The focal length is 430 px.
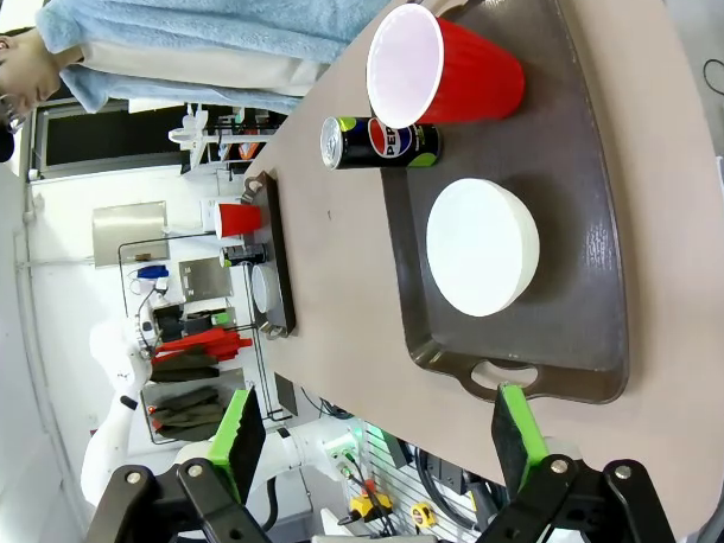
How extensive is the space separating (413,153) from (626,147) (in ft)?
0.72

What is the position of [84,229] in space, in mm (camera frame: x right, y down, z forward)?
(-2807, -432, 3729)

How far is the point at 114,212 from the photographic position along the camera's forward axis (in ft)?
12.73

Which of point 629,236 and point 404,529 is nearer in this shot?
point 629,236

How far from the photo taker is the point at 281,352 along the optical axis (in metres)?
1.09

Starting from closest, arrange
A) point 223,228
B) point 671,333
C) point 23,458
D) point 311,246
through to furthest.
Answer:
1. point 671,333
2. point 311,246
3. point 223,228
4. point 23,458

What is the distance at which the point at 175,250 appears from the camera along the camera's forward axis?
13.621 ft

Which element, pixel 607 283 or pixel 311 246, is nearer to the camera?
pixel 607 283

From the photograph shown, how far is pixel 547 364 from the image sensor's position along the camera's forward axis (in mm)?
351

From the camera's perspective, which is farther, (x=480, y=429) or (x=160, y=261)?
(x=160, y=261)

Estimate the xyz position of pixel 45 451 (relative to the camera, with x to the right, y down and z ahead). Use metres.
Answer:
(-2.932, 1.643, 2.960)

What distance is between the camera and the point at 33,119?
3522 mm

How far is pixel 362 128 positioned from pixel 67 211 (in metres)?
4.45

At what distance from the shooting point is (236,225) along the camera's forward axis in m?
1.02

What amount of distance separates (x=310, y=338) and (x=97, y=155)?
13.814ft

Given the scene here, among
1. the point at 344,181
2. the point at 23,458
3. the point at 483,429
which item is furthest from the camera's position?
the point at 23,458

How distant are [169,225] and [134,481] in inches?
177.74

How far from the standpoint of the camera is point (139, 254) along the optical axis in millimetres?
3976

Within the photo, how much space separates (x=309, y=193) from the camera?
2.580 feet

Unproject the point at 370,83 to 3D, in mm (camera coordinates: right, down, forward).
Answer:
(7, -158, 338)

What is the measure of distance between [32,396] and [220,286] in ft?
7.43

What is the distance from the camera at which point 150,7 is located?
52.1 centimetres

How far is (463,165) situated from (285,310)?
0.61 m
